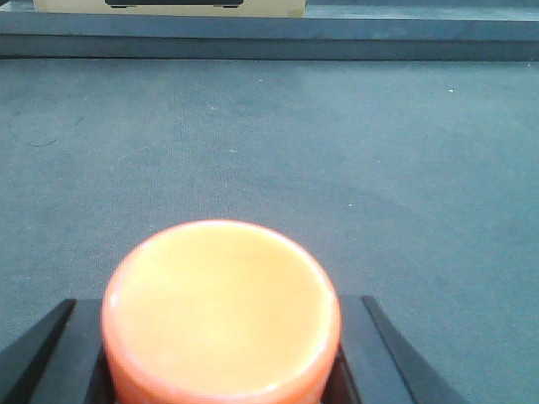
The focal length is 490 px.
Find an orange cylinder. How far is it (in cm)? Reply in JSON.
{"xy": [222, 315], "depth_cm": 9.4}
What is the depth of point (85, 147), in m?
0.664
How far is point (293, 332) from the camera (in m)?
0.091
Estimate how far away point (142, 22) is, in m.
0.832
